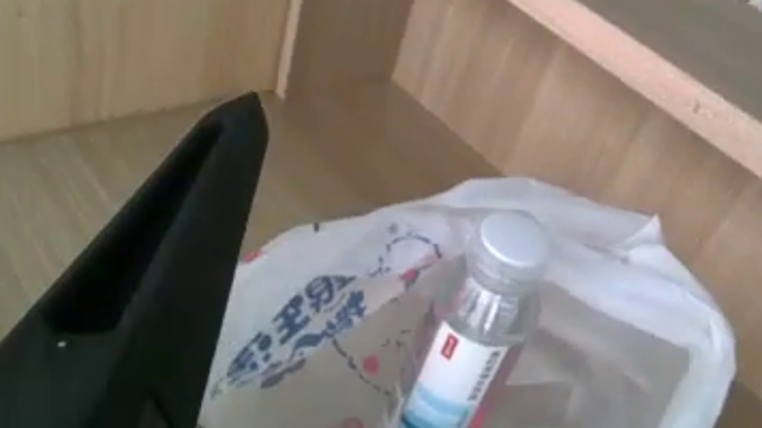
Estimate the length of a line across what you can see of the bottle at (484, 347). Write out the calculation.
Real span ≈ 4.2 cm
Opposite edges: (437, 327), (515, 361)
Apparent span = √((515 - 437)² + (361 - 327)²) = 85 px
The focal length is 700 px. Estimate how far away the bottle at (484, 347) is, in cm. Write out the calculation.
Depth = focal length · real span / apparent span = 700 · 4.2 / 85 = 34.6 cm
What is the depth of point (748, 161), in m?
0.345
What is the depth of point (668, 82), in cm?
36.6
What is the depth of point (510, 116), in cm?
63.9
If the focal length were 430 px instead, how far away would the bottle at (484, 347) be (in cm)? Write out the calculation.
Depth = focal length · real span / apparent span = 430 · 4.2 / 85 = 21.2 cm
